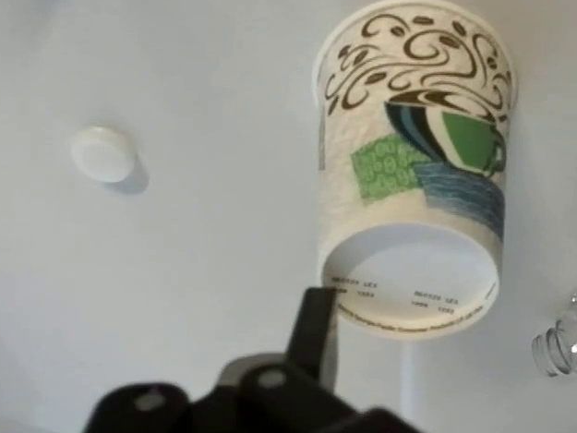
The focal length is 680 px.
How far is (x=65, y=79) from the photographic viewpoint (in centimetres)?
32.2

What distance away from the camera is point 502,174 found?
233 millimetres

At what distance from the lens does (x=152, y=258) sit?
40.1 cm

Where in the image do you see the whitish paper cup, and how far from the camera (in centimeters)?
[416,157], 21.1 centimeters

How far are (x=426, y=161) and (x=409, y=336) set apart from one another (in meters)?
0.065

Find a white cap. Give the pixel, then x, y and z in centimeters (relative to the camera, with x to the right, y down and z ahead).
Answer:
[104, 152], at (-8.6, -3.0, 34.3)

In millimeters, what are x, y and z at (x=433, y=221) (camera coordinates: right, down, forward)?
(43, 1, 197)

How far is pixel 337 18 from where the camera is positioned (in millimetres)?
279

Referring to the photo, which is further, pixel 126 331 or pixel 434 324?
pixel 126 331

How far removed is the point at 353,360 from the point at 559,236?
16.8cm

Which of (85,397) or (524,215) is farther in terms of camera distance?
(85,397)

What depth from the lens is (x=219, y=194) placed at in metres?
0.356

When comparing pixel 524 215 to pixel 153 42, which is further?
pixel 524 215

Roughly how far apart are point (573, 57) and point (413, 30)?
0.245 feet

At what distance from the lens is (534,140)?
0.999 ft

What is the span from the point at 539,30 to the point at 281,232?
0.169m

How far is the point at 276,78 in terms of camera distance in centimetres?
30.4

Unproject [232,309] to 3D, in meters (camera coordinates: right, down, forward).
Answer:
(-0.034, 0.058, 0.424)

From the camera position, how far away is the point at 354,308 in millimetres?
235
